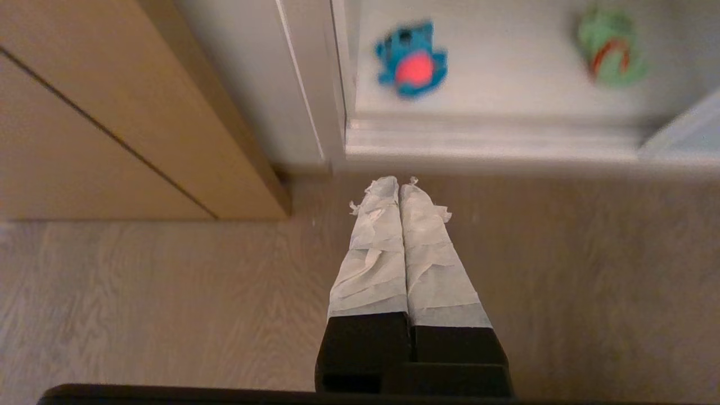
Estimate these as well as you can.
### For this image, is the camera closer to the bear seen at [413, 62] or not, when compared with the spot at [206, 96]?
nope

